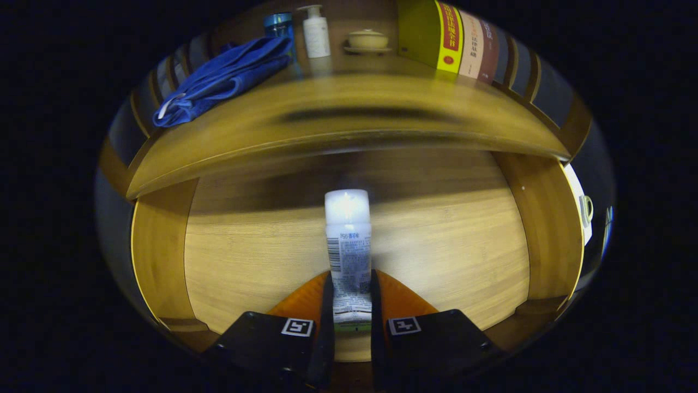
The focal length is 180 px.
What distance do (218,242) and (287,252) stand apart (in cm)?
9.2

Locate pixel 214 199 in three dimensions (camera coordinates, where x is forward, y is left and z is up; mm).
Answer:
(180, 178, 6)

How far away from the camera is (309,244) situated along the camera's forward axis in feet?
0.558

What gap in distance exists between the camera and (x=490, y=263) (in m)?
0.158

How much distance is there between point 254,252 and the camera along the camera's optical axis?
0.534 ft

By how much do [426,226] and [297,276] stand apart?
145 mm

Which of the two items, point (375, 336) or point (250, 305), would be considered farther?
point (250, 305)

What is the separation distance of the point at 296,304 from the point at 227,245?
0.133 metres

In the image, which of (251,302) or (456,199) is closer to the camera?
(251,302)

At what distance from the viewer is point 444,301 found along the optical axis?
144mm

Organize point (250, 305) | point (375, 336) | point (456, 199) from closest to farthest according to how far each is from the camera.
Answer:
point (375, 336) < point (250, 305) < point (456, 199)

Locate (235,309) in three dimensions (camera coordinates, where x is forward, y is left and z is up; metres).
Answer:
(0.135, 0.133, -0.139)

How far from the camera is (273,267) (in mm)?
159

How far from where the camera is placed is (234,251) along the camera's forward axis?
161 mm

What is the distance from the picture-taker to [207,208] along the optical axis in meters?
0.175

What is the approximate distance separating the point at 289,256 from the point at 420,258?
5.17 inches

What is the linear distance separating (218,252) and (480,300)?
31.9 cm

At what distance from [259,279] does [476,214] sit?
10.43 inches

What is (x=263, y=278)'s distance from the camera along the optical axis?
0.153m

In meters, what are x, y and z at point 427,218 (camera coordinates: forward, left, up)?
(0.181, -0.081, -0.019)

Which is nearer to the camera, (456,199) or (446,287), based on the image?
(446,287)

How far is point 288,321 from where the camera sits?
0.065 meters

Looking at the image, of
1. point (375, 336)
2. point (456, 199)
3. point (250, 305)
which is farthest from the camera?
point (456, 199)
